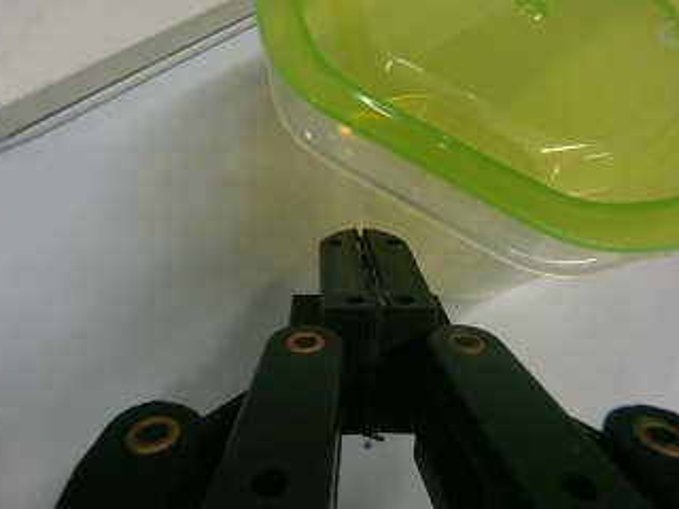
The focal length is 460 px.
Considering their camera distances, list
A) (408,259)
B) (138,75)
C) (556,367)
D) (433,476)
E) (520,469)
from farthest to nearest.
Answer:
(138,75), (556,367), (408,259), (433,476), (520,469)

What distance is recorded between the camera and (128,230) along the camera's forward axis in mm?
119

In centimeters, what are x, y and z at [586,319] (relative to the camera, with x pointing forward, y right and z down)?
(12.7, 6.6, 1.7)

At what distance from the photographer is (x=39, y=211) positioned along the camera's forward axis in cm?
11.8

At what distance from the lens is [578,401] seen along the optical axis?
11.6cm

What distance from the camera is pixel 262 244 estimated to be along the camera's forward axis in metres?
0.123

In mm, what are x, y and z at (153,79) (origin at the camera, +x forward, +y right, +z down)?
(144, -60, -56)

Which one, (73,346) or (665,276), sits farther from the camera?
(665,276)

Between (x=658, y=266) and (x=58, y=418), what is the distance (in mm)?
164

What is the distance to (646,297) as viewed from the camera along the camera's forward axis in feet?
0.437

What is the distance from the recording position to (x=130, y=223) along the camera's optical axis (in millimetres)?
120

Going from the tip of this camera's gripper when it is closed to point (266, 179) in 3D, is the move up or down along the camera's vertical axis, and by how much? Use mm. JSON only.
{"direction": "up", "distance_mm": 28}

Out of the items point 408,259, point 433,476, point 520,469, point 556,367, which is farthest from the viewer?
point 556,367

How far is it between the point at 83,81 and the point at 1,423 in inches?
3.64

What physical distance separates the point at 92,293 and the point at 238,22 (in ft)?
0.342

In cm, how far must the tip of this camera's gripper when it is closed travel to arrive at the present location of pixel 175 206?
5.5

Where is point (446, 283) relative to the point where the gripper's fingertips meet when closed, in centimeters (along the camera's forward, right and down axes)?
(0.6, 2.3, 0.1)

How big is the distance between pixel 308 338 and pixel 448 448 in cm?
2.7

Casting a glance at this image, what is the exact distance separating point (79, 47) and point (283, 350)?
114mm

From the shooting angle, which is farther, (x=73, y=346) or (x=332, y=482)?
(x=73, y=346)

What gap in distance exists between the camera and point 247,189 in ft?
0.427

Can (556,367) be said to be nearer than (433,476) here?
No

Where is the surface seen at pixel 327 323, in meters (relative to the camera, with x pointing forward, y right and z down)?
(0.080, -0.002, 0.012)

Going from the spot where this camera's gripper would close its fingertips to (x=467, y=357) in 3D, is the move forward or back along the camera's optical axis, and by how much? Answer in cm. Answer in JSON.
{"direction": "back", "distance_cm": 4.2}

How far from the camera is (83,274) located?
11.2 cm

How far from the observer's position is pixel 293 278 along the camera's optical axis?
0.120 metres
